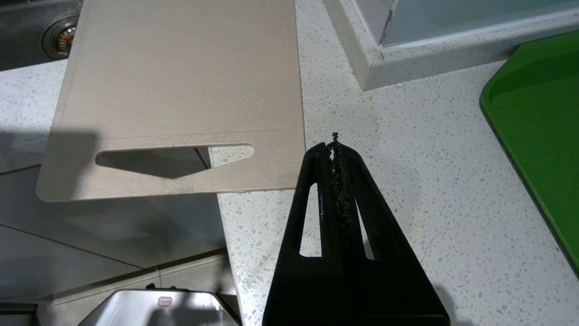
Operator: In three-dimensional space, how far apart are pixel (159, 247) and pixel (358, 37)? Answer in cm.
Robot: 72.8 cm
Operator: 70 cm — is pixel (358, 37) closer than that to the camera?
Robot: yes
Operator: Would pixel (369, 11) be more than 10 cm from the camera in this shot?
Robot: yes
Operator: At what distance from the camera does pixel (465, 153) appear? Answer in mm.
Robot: 321 mm
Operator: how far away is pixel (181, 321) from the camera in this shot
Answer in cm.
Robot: 83.7 cm
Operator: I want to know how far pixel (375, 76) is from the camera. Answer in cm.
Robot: 33.5 cm
